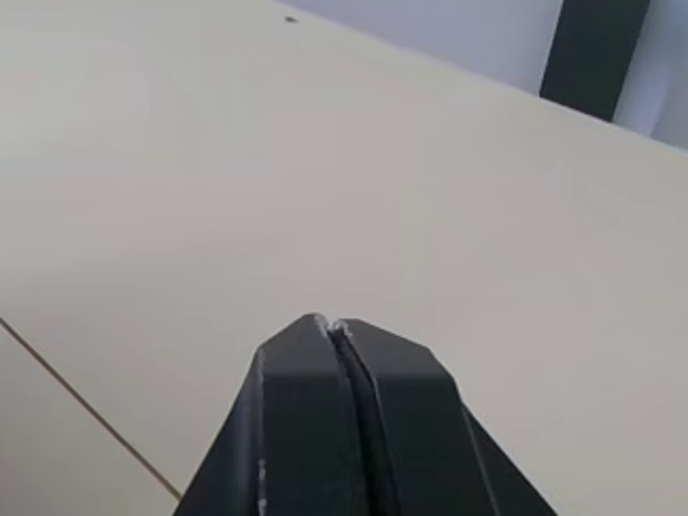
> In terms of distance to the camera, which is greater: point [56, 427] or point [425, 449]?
Point [56, 427] is further.
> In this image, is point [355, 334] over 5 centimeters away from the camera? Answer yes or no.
Yes
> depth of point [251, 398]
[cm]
The depth is 7.4 centimeters.
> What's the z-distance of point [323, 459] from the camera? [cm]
Estimated at 6.6 centimeters.
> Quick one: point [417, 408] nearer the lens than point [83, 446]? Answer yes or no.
Yes
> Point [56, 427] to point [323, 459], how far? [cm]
Somewhere around 21.0 centimeters.
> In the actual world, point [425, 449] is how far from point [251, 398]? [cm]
Around 1.6 centimeters.
